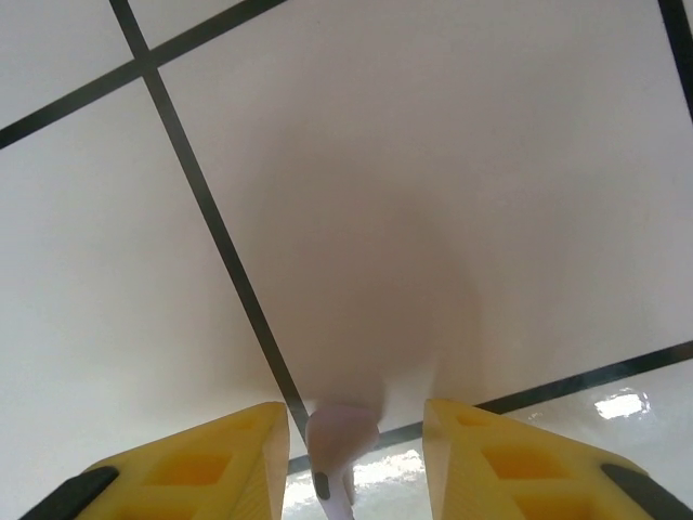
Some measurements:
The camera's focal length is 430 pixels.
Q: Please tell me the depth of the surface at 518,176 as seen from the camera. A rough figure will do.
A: 9 cm
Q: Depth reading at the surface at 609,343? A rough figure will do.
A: 9 cm
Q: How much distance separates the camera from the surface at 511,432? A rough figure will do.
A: 7 cm
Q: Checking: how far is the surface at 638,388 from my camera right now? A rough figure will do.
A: 9 cm
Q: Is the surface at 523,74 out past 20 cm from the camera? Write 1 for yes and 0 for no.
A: 0
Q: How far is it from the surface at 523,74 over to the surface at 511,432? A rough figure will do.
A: 7 cm
